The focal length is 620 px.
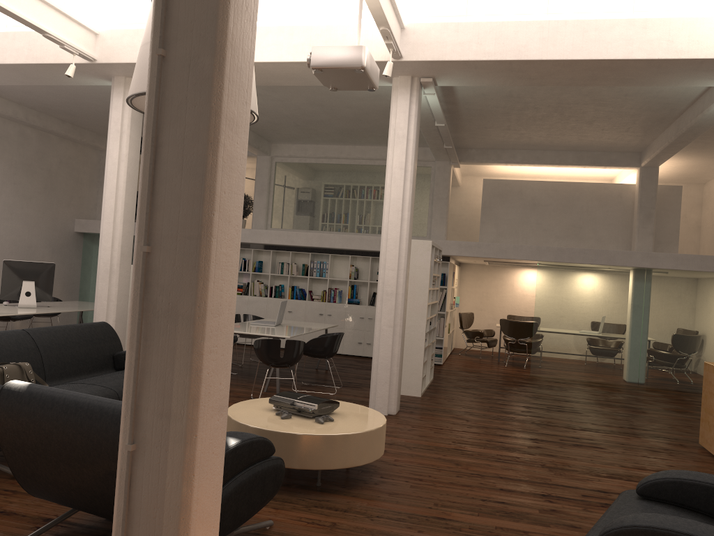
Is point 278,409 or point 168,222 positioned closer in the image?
point 168,222

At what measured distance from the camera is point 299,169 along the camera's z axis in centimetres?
1641

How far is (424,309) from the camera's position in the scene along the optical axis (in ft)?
35.1

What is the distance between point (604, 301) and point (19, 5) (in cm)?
1235

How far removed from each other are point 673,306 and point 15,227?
15239 millimetres

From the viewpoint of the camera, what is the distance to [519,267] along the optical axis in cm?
1872

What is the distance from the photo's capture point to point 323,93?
37.6 ft

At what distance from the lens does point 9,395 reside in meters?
4.07

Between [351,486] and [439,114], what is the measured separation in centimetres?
702

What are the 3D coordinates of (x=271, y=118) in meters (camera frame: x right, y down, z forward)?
(-1.89, -3.30, 13.71)

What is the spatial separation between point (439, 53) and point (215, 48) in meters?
5.98

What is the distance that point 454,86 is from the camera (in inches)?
414

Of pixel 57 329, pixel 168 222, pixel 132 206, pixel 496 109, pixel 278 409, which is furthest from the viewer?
pixel 496 109

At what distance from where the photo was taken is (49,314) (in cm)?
1430

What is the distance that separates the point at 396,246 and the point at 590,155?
25.5ft

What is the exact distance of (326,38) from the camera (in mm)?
8701

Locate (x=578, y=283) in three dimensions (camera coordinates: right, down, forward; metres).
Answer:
(5.06, 0.34, 14.13)

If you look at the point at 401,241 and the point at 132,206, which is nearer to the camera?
the point at 401,241

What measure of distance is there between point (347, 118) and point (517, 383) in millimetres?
6645

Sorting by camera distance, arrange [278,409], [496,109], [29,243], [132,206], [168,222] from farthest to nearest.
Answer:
[29,243] → [496,109] → [132,206] → [278,409] → [168,222]

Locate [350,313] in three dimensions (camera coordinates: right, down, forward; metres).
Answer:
(-0.16, 1.13, 15.32)

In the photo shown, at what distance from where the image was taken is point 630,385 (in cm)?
1382

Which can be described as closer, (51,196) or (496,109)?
(496,109)
